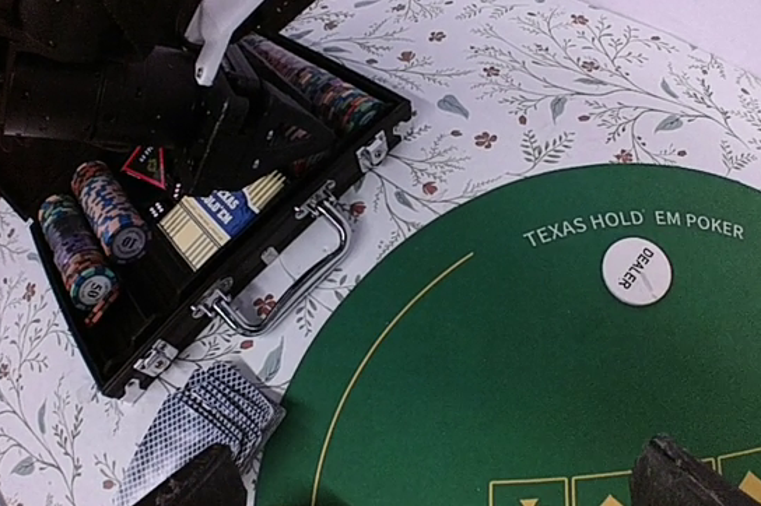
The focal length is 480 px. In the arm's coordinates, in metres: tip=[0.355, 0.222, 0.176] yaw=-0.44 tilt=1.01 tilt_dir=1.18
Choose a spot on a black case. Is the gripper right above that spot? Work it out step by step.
Black case: at (151, 316)
Going straight down, the gripper lands at: (463, 487)
Error right in the picture ~ -0.206 m
Error up in the picture ~ 0.100 m
Picture right, in the arm's axes = (cos(yaw), sin(yaw)) = (cos(-0.44), sin(-0.44)) = (0.905, -0.426)
Picture up, in the arm's axes = (-sin(yaw), cos(yaw)) = (0.426, 0.905)
Move = error right * picture right + error up * picture up = -0.206 * (0.905, -0.426) + 0.100 * (0.426, 0.905) = (-0.144, 0.178) m
New position = tip + move = (0.355, 0.222) + (-0.144, 0.178) = (0.211, 0.400) m
Distance to move = sqrt((-0.144)**2 + 0.178**2) = 0.229 m
Lined up (within 0.02 m)? 0.229 >= 0.02, so no
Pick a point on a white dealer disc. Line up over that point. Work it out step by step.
White dealer disc: at (635, 263)
Going straight down, the gripper lands at: (463, 487)
Error right in the picture ~ 0.119 m
Error up in the picture ~ 0.129 m
Picture right, in the arm's axes = (cos(yaw), sin(yaw)) = (cos(-0.44), sin(-0.44)) = (0.905, -0.426)
Picture up, in the arm's axes = (-sin(yaw), cos(yaw)) = (0.426, 0.905)
Move = error right * picture right + error up * picture up = 0.119 * (0.905, -0.426) + 0.129 * (0.426, 0.905) = (0.163, 0.066) m
New position = tip + move = (0.355, 0.222) + (0.163, 0.066) = (0.518, 0.288) m
Distance to move = sqrt(0.163**2 + 0.066**2) = 0.176 m
Lined up already (within 0.02 m)? 0.176 >= 0.02, so no
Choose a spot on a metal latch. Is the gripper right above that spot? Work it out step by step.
Metal latch: at (371, 154)
Going straight down, the gripper lands at: (463, 487)
Error right in the picture ~ -0.053 m
Error up in the picture ~ 0.217 m
Picture right, in the arm's axes = (cos(yaw), sin(yaw)) = (cos(-0.44), sin(-0.44)) = (0.905, -0.426)
Picture up, in the arm's axes = (-sin(yaw), cos(yaw)) = (0.426, 0.905)
Move = error right * picture right + error up * picture up = -0.053 * (0.905, -0.426) + 0.217 * (0.426, 0.905) = (0.044, 0.219) m
New position = tip + move = (0.355, 0.222) + (0.044, 0.219) = (0.399, 0.441) m
Distance to move = sqrt(0.044**2 + 0.219**2) = 0.223 m
Lined up (within 0.02 m)? 0.223 >= 0.02, so no
